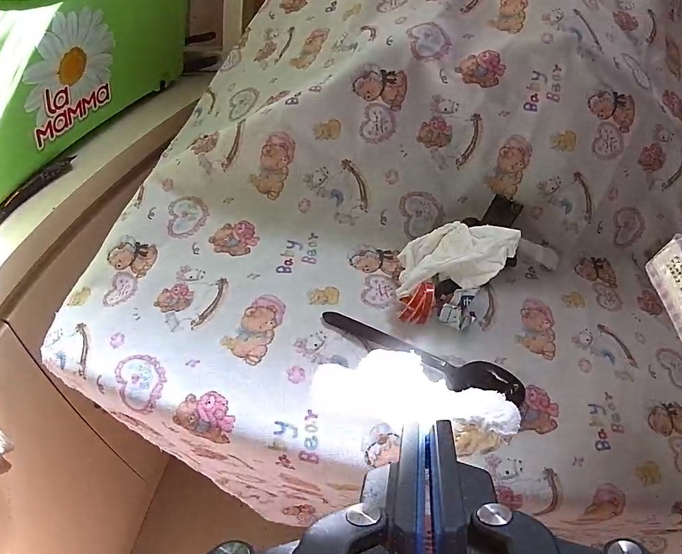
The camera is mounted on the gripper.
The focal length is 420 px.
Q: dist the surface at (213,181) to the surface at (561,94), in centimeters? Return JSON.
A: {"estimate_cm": 25.3}
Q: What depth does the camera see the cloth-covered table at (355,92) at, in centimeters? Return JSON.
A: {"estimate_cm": 26.7}
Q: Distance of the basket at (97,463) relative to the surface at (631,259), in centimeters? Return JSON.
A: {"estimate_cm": null}
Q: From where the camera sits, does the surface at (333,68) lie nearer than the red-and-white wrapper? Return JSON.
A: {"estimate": false}
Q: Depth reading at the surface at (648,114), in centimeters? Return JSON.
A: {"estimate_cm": 23.0}
